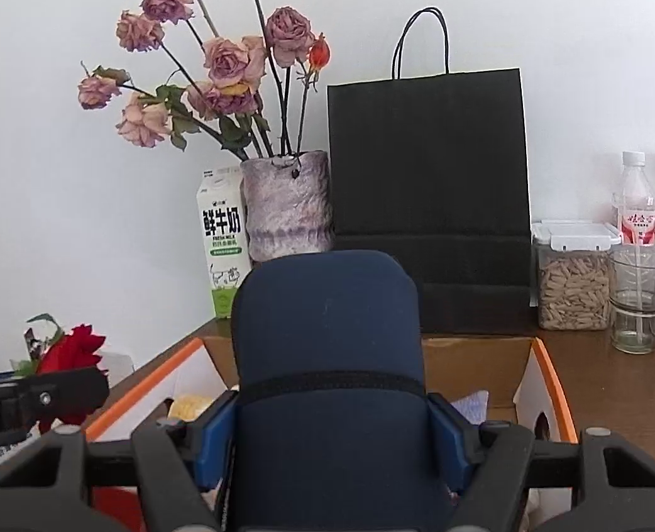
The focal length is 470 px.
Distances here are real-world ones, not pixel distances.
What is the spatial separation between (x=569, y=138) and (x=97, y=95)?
2.240ft

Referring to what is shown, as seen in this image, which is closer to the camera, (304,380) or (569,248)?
(304,380)

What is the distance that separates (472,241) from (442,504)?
0.482m

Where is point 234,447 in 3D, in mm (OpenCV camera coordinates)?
(-25, 49, 118)

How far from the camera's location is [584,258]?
51.1cm

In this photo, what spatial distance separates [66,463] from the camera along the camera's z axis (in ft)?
0.227

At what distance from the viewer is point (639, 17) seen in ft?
1.587

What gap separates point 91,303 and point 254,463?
1049mm

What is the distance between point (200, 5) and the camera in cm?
70.3

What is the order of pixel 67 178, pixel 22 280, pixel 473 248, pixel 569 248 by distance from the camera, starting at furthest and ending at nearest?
pixel 22 280 → pixel 67 178 → pixel 473 248 → pixel 569 248

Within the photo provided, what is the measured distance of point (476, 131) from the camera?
52.2 centimetres

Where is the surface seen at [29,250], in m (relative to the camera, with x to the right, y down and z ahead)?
(-0.792, -0.050, 1.062)

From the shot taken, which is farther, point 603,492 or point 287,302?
point 287,302

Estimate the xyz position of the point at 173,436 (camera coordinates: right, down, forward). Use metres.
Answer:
(-0.033, 0.036, 0.091)

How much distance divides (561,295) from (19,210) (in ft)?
4.043

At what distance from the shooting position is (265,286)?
14.6 cm

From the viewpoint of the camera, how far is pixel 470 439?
0.303ft

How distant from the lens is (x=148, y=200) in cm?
86.5

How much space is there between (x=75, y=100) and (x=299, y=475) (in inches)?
40.63

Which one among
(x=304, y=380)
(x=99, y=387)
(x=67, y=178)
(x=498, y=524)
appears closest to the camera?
(x=498, y=524)

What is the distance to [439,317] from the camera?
23.31 inches

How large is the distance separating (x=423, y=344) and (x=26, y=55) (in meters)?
1.149

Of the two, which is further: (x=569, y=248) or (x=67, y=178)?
(x=67, y=178)
